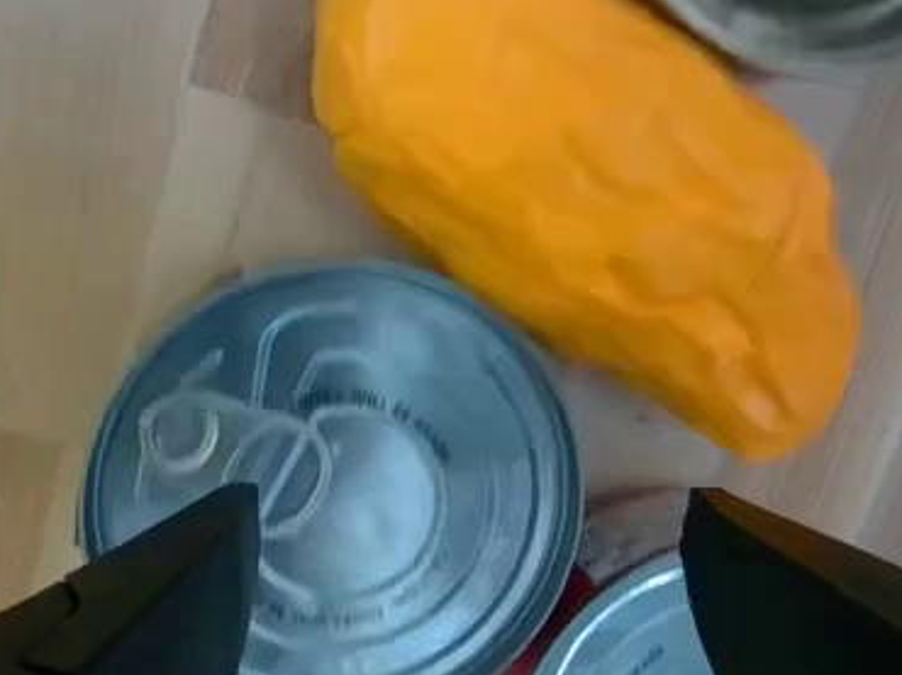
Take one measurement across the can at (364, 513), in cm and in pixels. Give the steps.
True span ≈ 8.3 cm
Edge pixels: (190, 314), (498, 666)
Apparent span = √((498 - 190)² + (666 - 314)²) = 468 px
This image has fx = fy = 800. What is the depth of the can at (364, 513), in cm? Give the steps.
Distance from the camera = focal length · true span / apparent span = 800 · 8.3 / 468 = 14.2 cm
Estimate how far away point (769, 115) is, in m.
0.125
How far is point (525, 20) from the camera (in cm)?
11.6
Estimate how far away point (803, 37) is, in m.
0.128
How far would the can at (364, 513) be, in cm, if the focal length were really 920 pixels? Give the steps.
Distance from the camera = focal length · true span / apparent span = 920 · 8.3 / 468 = 16.3 cm
